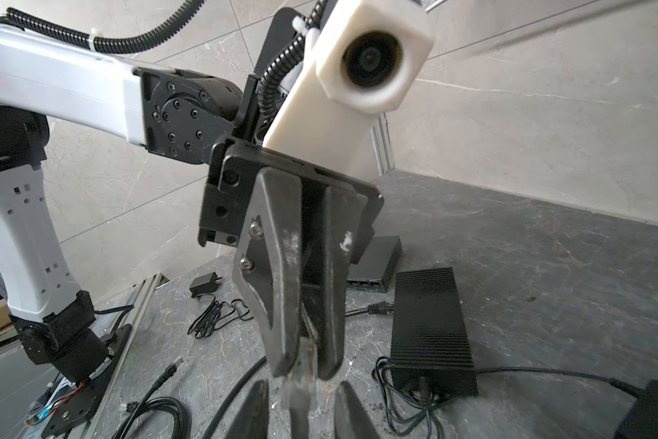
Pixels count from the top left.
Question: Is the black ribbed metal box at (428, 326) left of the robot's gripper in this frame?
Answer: no

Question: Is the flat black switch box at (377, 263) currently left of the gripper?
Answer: no

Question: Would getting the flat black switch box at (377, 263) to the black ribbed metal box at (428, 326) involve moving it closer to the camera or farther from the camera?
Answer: closer

